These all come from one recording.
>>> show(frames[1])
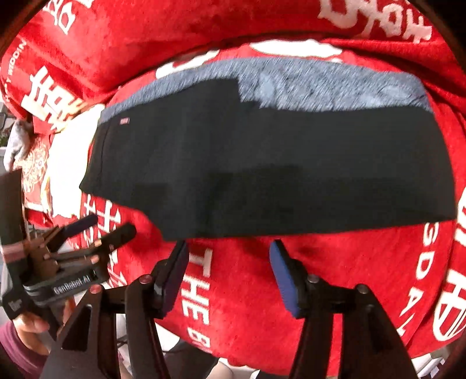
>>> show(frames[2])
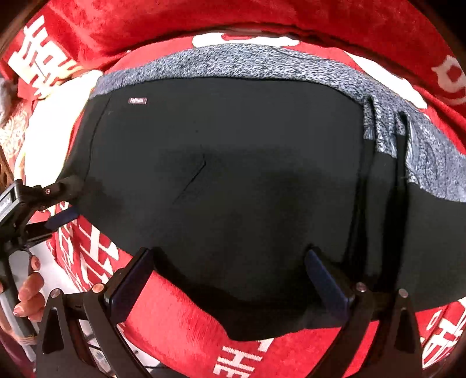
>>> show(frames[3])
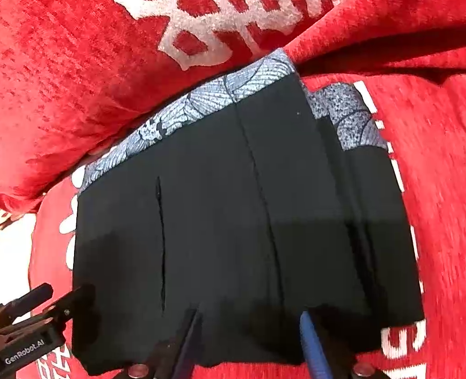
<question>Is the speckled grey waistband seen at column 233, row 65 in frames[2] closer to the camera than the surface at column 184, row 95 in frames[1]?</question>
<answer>yes</answer>
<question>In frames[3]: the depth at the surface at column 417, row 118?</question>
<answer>around 0.193 m</answer>
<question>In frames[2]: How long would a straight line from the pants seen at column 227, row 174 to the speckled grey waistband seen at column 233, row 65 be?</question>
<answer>around 0.085 m</answer>
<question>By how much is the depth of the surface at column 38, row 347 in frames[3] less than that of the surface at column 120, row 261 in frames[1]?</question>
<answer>0.122 m</answer>
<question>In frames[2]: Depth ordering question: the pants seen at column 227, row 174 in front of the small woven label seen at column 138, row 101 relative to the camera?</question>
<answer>yes</answer>
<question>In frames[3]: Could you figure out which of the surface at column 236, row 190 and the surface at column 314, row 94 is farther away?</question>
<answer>the surface at column 314, row 94</answer>
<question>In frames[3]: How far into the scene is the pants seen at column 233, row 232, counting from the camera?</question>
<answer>around 0.163 m</answer>
